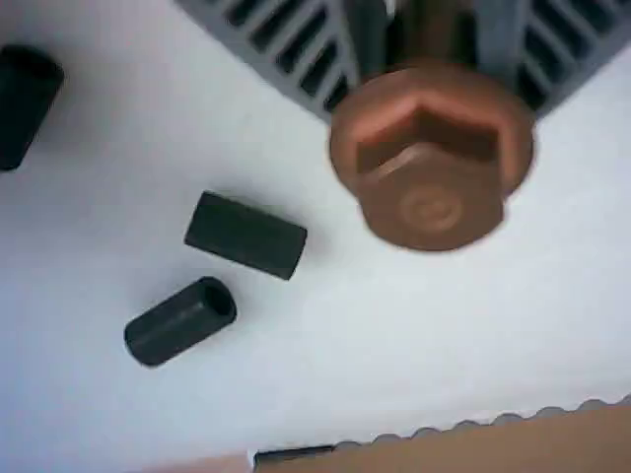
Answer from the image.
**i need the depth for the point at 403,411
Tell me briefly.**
Somewhere near 24.8 cm.

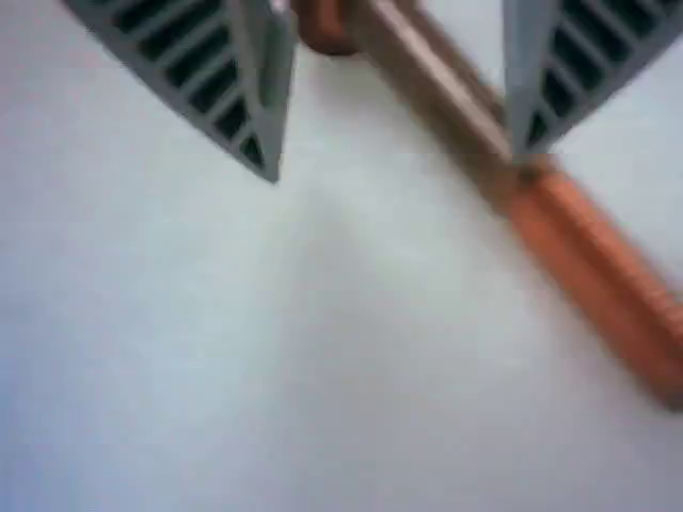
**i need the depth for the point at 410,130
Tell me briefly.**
Somewhere near 13.8 cm.

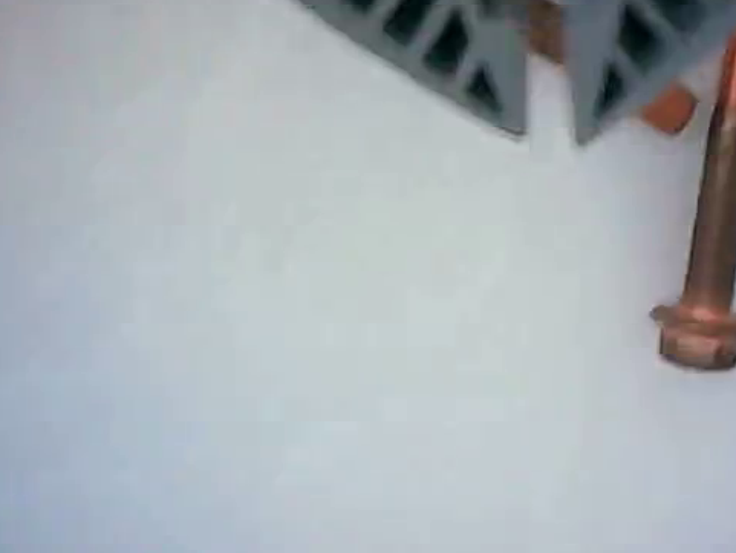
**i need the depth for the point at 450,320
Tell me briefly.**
Somewhere near 29.5 cm.

